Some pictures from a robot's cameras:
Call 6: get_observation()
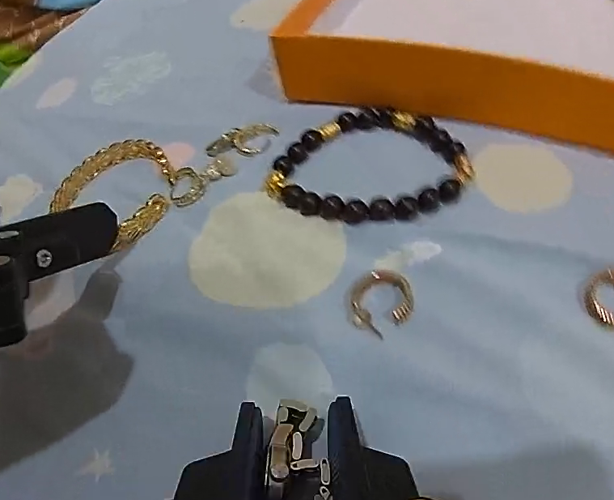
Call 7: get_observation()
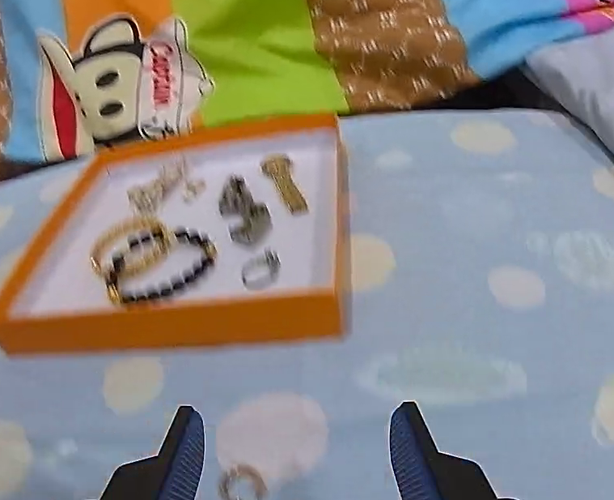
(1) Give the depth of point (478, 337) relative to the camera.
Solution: 22.2 centimeters
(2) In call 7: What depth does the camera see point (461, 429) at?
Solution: 18.6 centimeters
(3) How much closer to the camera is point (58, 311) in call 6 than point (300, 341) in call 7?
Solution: 7.7 centimeters
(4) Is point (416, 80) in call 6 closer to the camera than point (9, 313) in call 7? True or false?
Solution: True
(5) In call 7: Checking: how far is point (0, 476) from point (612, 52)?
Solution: 57.1 centimeters
